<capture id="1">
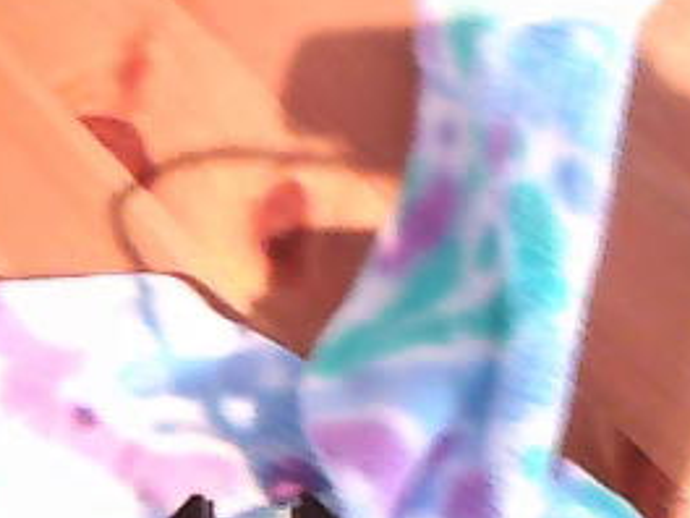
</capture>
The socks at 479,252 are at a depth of 0.307 m.
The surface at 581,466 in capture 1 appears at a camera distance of 0.323 m.
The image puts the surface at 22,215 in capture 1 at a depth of 0.361 m.
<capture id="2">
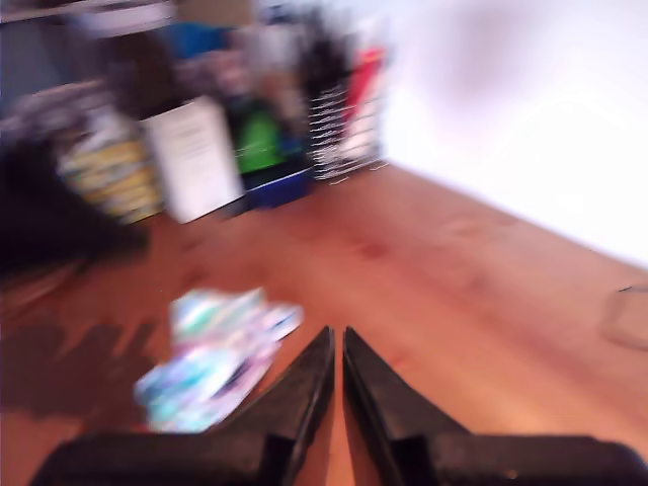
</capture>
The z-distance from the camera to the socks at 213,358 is 0.474 m.
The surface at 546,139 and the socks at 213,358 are 0.499 m apart.
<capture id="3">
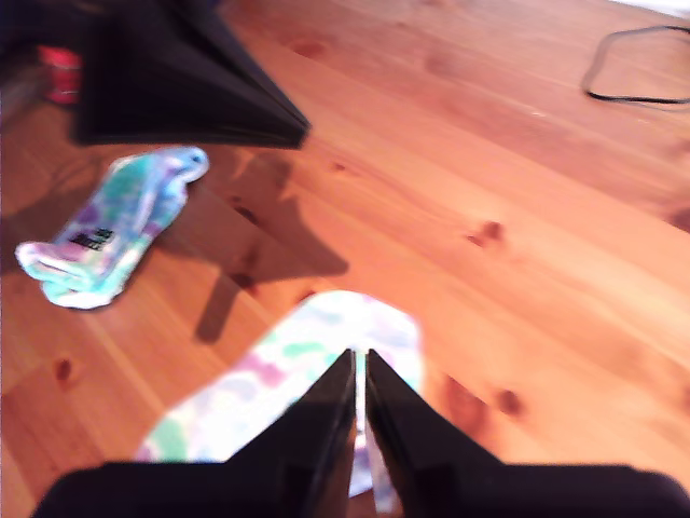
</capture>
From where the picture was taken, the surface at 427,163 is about 0.419 m away.
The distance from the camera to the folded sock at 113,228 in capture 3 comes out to 0.419 m.
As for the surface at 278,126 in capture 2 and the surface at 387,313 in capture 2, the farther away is the surface at 278,126 in capture 2.
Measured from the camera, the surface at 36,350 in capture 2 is 0.525 m away.
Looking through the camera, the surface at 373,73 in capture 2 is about 0.800 m away.
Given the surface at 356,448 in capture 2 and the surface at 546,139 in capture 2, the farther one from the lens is the surface at 546,139 in capture 2.
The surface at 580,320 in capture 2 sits 0.511 m from the camera.
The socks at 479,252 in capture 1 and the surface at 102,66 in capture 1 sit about 0.135 m from each other.
